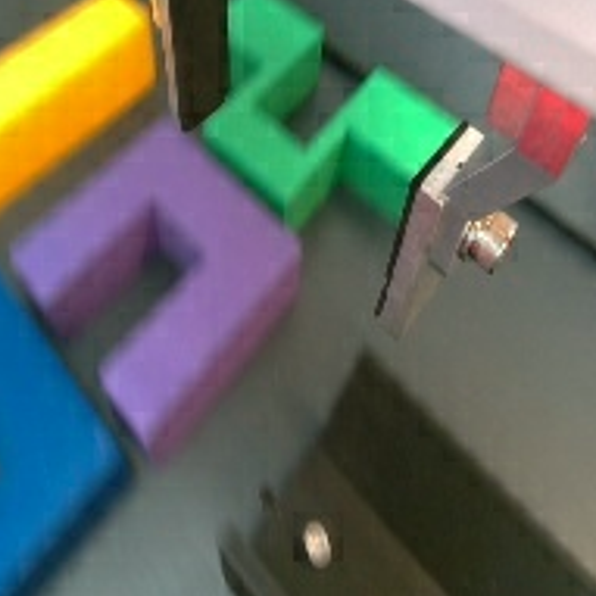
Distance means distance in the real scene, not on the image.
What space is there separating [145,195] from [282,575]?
5.86 inches

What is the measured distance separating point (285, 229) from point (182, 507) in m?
0.119

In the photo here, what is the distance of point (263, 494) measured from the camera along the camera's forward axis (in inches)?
8.42

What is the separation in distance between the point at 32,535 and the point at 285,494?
10.0 cm

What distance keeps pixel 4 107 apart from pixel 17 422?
0.452 ft

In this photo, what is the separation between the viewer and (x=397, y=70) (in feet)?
1.065

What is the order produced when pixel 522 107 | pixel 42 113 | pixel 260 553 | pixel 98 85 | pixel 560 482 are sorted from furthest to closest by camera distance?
1. pixel 98 85
2. pixel 42 113
3. pixel 560 482
4. pixel 260 553
5. pixel 522 107

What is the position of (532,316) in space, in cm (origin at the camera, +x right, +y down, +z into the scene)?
(12.5, 0.7, 27.1)

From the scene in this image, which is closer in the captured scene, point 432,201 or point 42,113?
point 432,201

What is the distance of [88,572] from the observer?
19.5 cm

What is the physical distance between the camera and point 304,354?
0.812ft

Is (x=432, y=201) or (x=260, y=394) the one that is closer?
(x=432, y=201)

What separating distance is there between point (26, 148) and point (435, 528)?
0.254 metres

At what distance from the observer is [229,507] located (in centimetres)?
21.3

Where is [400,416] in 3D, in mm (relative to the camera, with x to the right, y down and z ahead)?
(41, 36, 202)

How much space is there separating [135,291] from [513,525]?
19.0 centimetres

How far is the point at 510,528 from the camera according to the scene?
188 mm

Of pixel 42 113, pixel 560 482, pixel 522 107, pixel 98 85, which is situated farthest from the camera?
pixel 98 85

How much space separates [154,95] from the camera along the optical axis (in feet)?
1.036

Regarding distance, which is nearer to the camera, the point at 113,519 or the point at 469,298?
the point at 113,519

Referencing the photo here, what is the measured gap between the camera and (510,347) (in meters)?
0.261

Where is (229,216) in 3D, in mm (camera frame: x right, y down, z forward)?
(-34, -30, 241)

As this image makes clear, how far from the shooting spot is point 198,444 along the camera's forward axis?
223 mm
